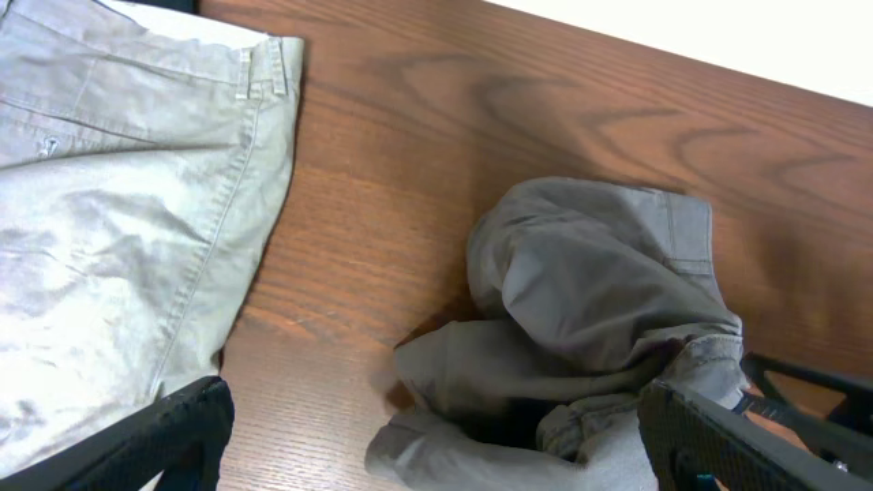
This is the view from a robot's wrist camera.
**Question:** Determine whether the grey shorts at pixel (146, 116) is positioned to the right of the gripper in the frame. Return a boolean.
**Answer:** false

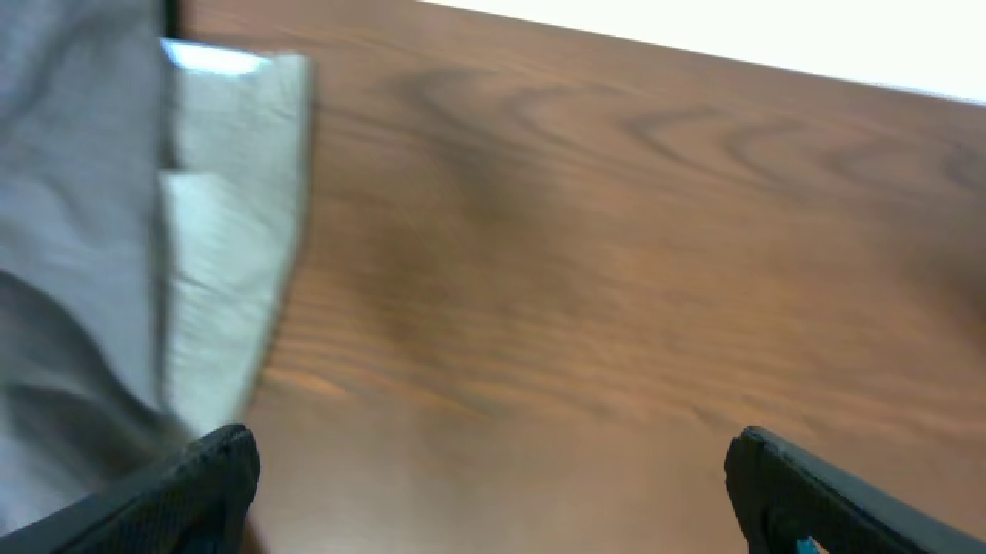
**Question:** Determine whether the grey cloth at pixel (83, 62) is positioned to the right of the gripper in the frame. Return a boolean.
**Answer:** false

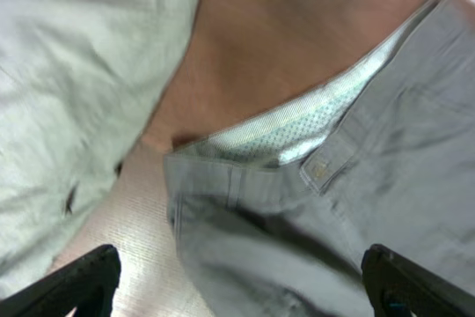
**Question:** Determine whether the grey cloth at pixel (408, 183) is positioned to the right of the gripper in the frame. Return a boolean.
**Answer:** true

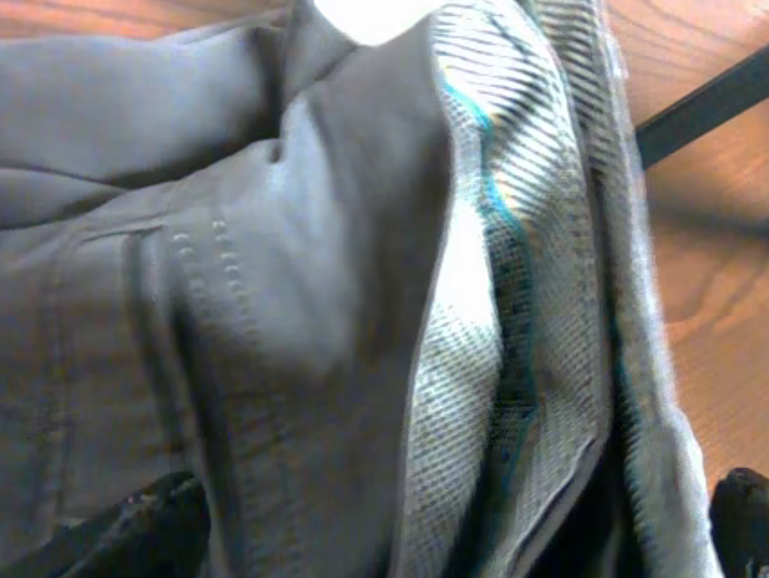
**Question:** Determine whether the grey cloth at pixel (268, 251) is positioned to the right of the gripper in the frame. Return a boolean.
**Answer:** false

